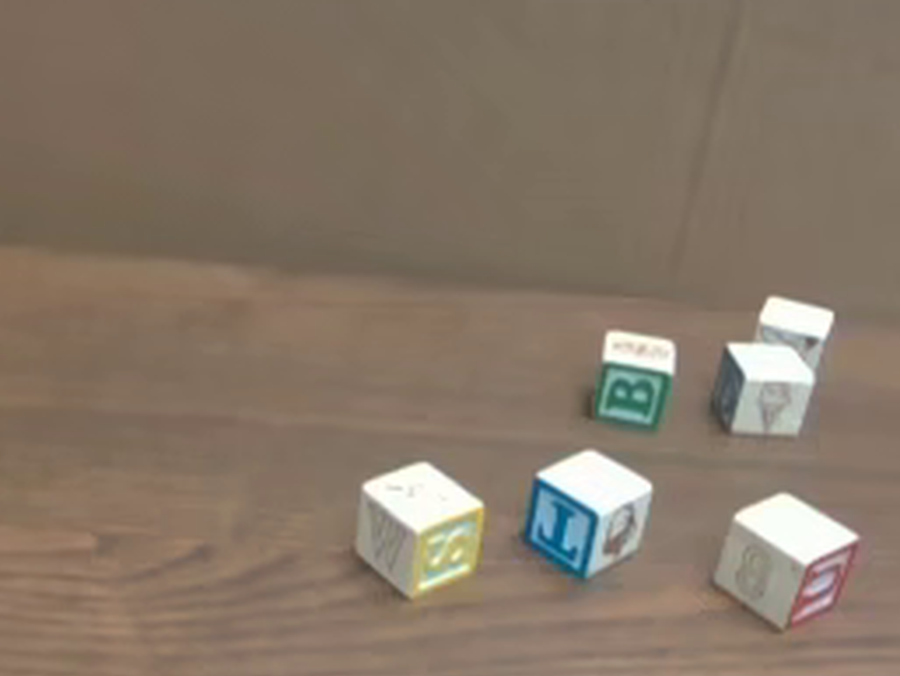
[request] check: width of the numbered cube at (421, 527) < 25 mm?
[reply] no
